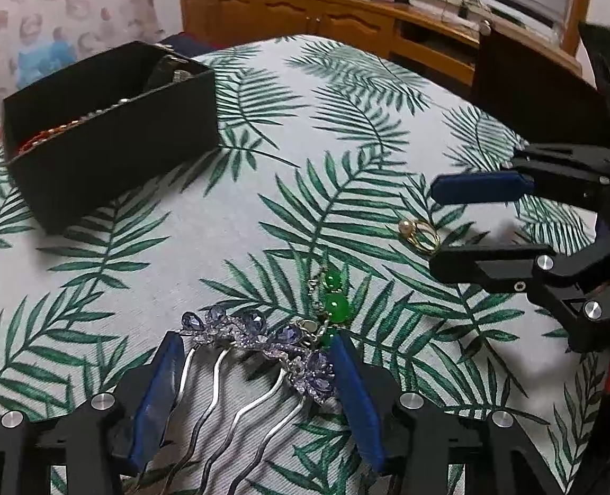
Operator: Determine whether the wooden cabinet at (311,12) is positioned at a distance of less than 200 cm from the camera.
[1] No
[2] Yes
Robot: 2
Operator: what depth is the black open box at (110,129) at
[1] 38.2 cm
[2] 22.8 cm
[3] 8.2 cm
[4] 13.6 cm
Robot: 4
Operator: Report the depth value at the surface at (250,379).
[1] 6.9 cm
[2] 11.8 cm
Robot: 2
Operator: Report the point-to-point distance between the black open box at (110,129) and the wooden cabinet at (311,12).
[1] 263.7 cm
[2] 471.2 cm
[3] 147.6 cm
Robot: 3
